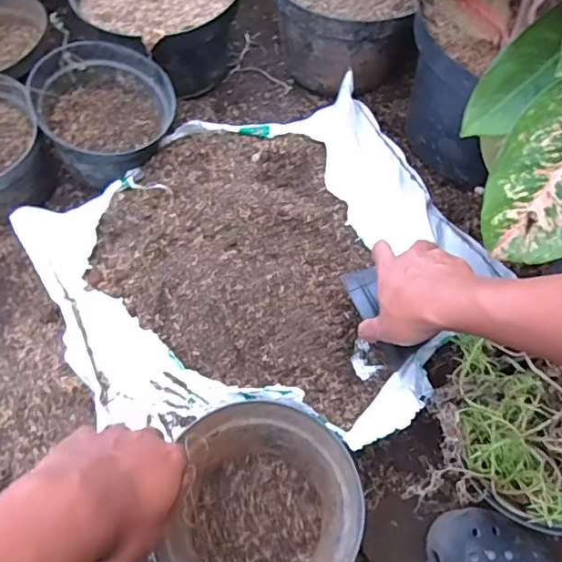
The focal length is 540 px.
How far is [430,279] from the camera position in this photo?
439 millimetres

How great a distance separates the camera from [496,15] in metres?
0.536

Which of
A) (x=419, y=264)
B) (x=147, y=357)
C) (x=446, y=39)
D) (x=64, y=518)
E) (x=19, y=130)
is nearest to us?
(x=64, y=518)

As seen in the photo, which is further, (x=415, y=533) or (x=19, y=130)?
(x=19, y=130)

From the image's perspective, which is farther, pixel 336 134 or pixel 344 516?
pixel 336 134

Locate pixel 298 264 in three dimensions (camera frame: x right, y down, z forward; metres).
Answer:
(0.022, -0.021, 0.672)

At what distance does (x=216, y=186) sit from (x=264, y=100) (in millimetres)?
210

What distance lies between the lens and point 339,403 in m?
0.607

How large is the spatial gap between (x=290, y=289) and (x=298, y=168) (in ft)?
0.588

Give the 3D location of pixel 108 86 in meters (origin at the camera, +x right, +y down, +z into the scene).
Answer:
(-0.235, -0.265, 0.737)

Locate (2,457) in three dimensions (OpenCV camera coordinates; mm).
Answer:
(-300, 190, 582)

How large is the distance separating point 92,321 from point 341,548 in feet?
1.106

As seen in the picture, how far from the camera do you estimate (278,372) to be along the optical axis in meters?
0.581

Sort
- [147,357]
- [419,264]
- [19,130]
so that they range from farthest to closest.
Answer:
[19,130], [147,357], [419,264]

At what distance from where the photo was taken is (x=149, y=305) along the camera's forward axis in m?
0.563

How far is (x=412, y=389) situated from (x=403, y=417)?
4.0 cm

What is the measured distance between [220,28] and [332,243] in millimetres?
337

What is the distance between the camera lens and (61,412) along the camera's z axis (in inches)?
23.86

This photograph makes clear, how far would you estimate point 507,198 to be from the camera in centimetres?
50.1

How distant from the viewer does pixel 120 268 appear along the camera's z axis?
1.897ft

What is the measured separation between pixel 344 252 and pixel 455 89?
0.753ft

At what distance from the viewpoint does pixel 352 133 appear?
70.7 centimetres

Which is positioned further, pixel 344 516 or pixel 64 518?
pixel 344 516
